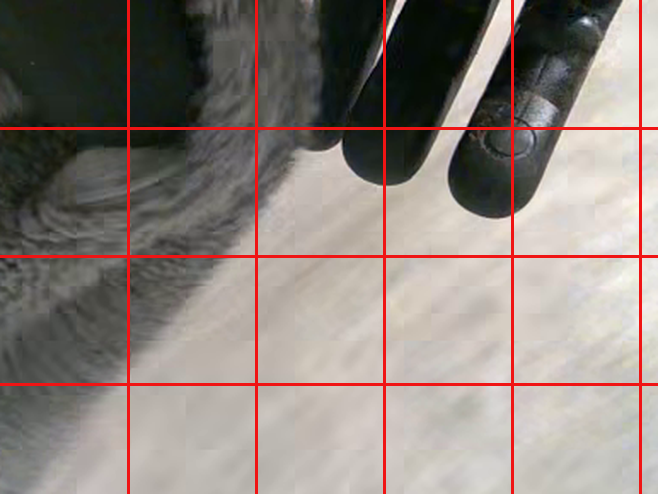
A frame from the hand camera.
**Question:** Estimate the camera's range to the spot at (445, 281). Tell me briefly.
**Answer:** I'd estimate 62.1 centimeters.

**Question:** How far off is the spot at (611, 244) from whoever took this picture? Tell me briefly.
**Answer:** The camera is 61.9 centimeters from the spot at (611, 244).

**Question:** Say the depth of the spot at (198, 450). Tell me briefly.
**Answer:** The spot at (198, 450) sits about 59.8 centimeters away.

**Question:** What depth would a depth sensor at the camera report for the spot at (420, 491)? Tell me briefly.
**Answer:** 58.0 centimeters, roughly.

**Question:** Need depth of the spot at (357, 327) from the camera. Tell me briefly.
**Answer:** Depth: 61.5 centimeters.

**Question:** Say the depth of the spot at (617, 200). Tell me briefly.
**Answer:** I'd estimate 62.9 centimeters.

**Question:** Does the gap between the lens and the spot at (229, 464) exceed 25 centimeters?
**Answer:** Yep

